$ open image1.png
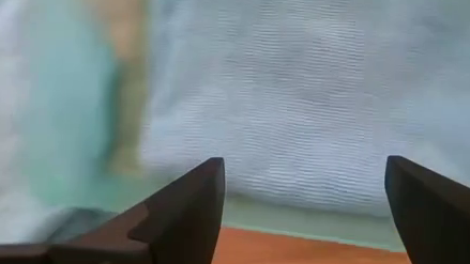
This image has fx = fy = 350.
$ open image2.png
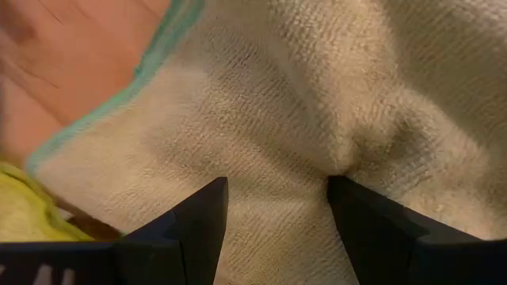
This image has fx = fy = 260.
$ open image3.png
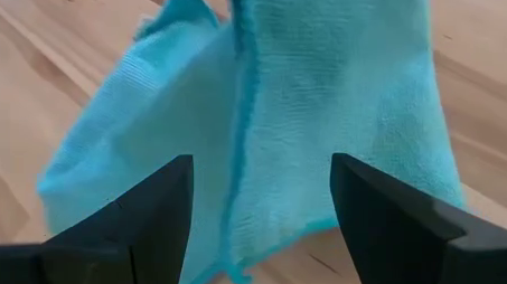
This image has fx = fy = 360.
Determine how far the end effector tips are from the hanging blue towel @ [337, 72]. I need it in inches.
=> About 3.3 inches.
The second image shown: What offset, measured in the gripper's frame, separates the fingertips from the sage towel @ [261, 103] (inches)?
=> 0.3 inches to the left, 1.4 inches up, 0.1 inches back.
